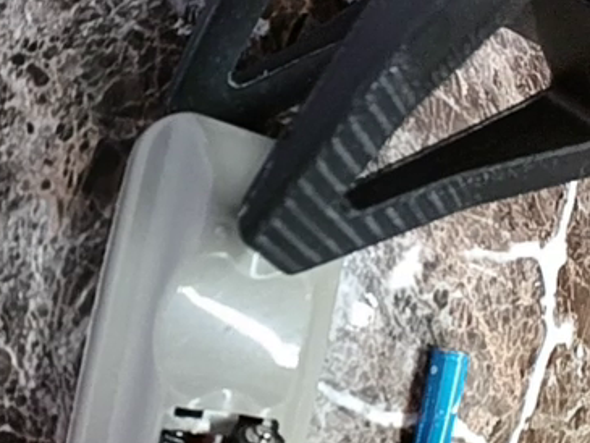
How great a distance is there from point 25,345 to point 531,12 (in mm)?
112

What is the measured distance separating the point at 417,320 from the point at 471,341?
0.074 ft

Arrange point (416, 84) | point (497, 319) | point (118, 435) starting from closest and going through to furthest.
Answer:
point (416, 84) < point (118, 435) < point (497, 319)

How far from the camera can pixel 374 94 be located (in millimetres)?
70

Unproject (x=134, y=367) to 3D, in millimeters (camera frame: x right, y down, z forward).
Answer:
(-27, 26, 91)

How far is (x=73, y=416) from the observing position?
92 millimetres

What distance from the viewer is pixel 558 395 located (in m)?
0.177

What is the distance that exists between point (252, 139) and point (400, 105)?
1.52 inches

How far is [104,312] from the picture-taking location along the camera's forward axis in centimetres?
9.3

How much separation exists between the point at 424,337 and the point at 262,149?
0.076m

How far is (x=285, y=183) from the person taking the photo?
78 mm

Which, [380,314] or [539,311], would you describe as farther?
[539,311]

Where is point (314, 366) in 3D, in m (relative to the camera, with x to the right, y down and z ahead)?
(0.004, 0.028, 0.105)

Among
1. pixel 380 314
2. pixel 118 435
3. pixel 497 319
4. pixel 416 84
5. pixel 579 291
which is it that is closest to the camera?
pixel 416 84

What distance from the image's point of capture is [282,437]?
0.327ft

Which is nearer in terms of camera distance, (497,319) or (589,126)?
(589,126)

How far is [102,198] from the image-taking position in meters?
0.112

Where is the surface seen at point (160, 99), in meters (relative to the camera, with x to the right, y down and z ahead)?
(-0.030, -0.027, 0.119)

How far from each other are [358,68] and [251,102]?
5.2 centimetres

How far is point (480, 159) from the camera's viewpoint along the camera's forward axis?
0.088m

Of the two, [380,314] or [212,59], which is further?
[380,314]

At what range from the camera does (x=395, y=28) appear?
0.065m

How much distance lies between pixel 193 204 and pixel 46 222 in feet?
0.114
